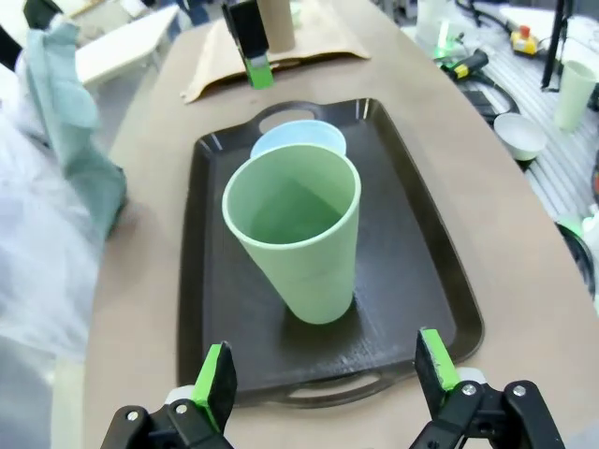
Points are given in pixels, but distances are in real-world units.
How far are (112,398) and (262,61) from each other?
1.306 feet

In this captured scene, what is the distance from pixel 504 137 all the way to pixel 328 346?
20.79 inches

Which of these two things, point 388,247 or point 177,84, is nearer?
point 388,247

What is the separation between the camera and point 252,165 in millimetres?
232

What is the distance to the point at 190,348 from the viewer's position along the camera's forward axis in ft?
1.039

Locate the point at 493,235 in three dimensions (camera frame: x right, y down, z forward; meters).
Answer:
(0.223, 0.006, 0.347)

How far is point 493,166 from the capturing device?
40.3 cm

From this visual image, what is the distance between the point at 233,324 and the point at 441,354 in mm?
265

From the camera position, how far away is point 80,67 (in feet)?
3.586

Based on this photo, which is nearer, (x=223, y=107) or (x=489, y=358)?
(x=489, y=358)

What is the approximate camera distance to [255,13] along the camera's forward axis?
276 millimetres

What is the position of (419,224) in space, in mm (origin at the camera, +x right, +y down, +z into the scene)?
(136, -7, 367)

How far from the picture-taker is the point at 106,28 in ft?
10.474

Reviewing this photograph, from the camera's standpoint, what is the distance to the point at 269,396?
10.88 inches

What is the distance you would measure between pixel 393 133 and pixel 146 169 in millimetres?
392

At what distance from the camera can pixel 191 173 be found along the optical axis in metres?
0.454

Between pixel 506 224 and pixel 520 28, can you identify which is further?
pixel 520 28
